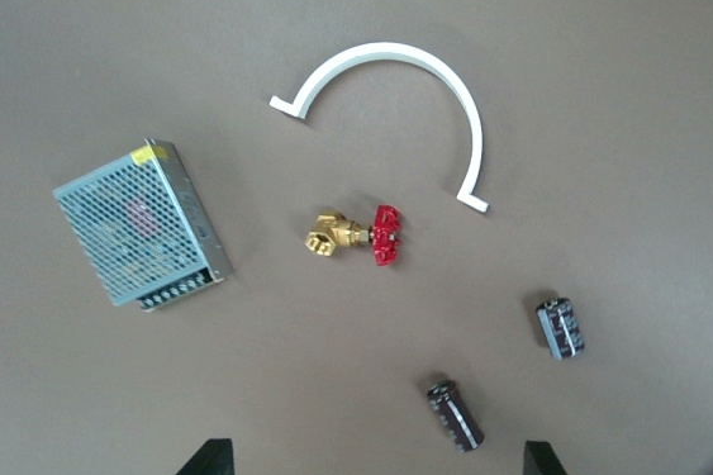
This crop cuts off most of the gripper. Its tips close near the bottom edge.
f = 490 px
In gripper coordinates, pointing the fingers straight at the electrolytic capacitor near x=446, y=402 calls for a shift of 43 mm right and 69 mm down.
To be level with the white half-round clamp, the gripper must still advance 253 mm.
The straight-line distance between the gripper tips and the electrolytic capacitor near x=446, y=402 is 281 mm.
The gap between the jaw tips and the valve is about 273 mm.
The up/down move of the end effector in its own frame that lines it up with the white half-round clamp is 228 mm up.
